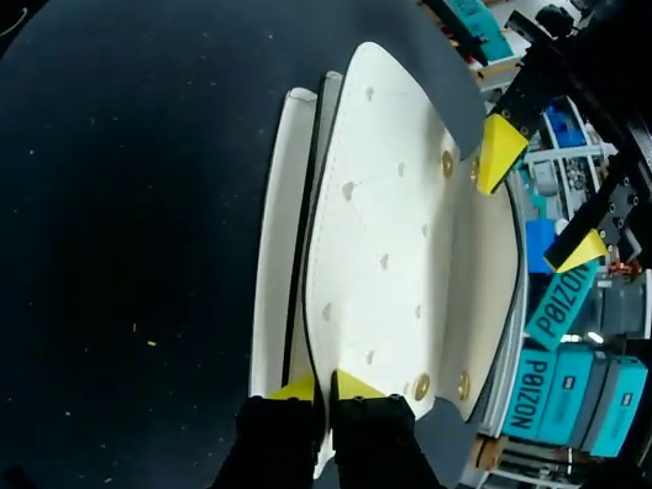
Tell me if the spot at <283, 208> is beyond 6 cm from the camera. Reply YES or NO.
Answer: YES
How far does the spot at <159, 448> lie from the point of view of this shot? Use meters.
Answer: The spot at <159, 448> sits about 0.075 m away.
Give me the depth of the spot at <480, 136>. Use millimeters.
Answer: Close to 407 mm.
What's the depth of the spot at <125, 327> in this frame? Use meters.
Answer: I'd estimate 0.080 m.
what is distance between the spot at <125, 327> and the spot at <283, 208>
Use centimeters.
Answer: Estimated: 9.5 cm.
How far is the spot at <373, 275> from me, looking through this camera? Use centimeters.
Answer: I'd say 12.5 cm.
